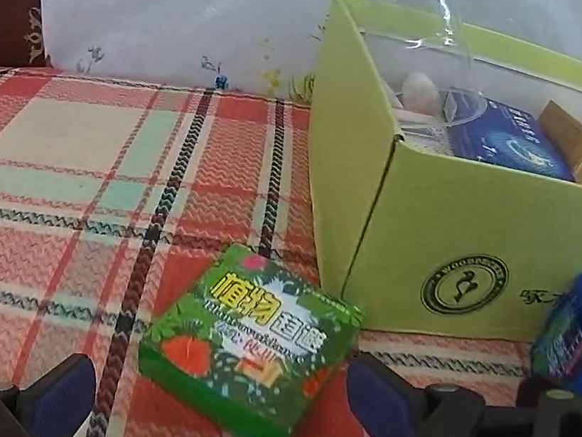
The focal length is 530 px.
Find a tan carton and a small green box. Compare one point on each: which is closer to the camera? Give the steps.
Tan carton: at (575, 144), depth ~ 22.7 cm
Small green box: at (251, 350), depth ~ 17.6 cm
Depths: 17.6 < 22.7
Answer: small green box
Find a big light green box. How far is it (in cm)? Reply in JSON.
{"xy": [513, 265], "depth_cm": 17.8}
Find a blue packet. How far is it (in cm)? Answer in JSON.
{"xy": [507, 139], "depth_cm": 22.4}
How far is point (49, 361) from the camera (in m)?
0.183
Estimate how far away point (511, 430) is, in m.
0.084
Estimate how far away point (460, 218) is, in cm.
16.5
